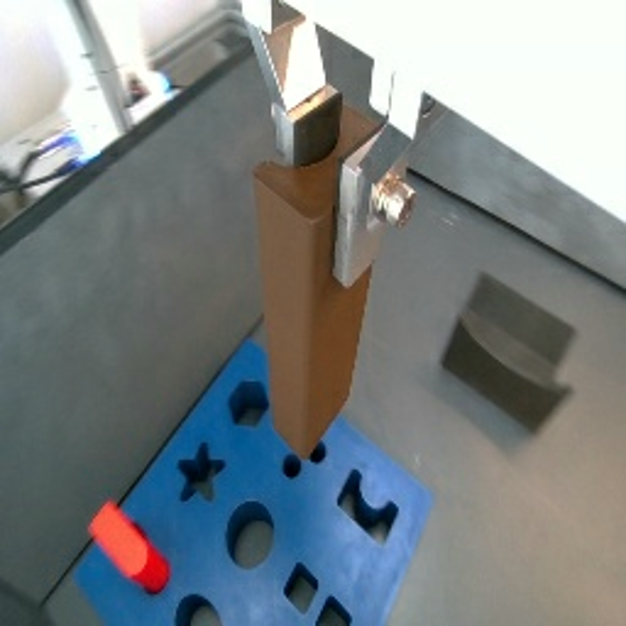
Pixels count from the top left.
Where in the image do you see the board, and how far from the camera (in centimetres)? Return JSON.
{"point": [392, 526], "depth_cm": 37}

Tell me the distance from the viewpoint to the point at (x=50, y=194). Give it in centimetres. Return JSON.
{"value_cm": 37}

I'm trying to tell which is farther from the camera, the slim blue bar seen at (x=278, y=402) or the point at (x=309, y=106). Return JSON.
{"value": null}

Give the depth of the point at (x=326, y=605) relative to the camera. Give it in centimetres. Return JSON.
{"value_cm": 34}

